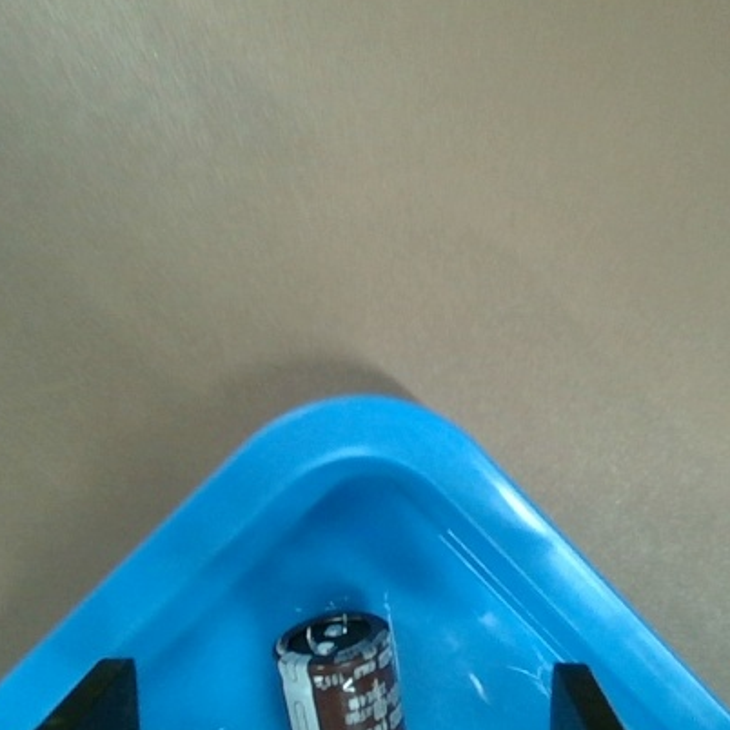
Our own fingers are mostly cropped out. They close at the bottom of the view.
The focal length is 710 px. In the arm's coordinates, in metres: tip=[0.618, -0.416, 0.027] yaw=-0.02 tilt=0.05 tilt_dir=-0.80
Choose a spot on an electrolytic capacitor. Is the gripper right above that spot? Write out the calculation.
Electrolytic capacitor: pixel (345, 720)
Where the gripper would land: (345, 686)
Offset right in the picture: about 0.000 m
Offset up in the picture: about -0.008 m
Picture right, in the arm's axes = (cos(yaw), sin(yaw)) = (cos(-0.02), sin(-0.02)) = (1.000, -0.020)
Picture up, in the arm's axes = (-sin(yaw), cos(yaw)) = (0.020, 1.000)
Move = offset right * picture right + offset up * picture up = 0.000 * (1.000, -0.020) + (-0.008) * (0.020, 1.000) = (0.000, -0.008) m
Goal = tip + move = (0.618, -0.416) + (0.000, -0.008) = (0.618, -0.424) m
Length of the move = sqrt(0.000^2 + (-0.008)^2) = 0.008 m
Lined up (within 0.02 m)? 0.008 < 0.02, so yes
